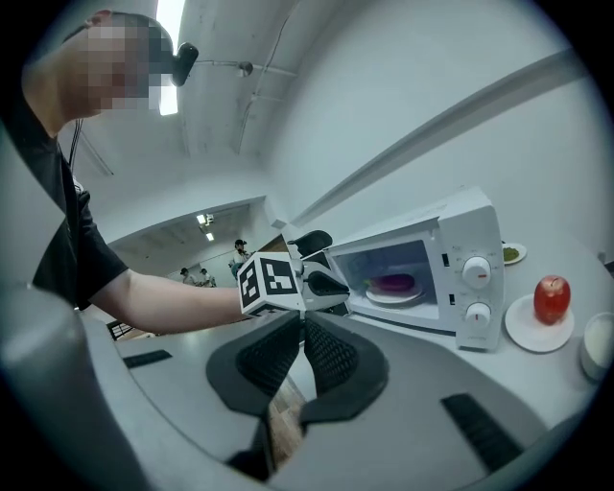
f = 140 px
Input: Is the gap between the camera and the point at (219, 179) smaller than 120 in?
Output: Yes
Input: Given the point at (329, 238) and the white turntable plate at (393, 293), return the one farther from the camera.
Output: point at (329, 238)
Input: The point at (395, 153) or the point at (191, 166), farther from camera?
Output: point at (191, 166)
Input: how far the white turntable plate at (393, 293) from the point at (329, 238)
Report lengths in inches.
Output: 21.3
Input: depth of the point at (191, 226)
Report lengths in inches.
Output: 151.0
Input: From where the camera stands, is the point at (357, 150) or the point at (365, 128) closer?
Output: point at (365, 128)
